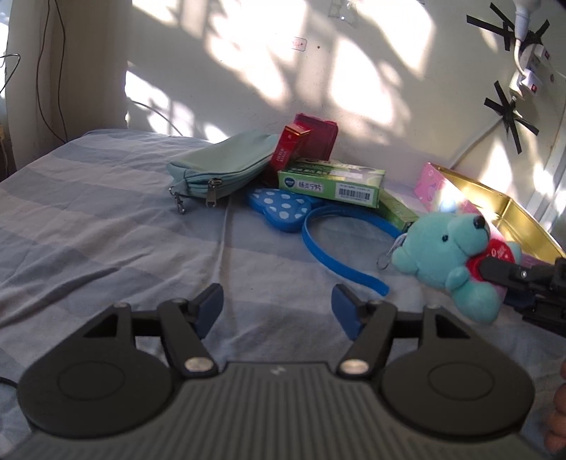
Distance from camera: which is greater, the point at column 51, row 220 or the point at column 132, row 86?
the point at column 132, row 86

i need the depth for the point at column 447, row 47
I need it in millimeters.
roughly 302 mm

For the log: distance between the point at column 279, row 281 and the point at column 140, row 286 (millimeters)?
roughly 103 mm

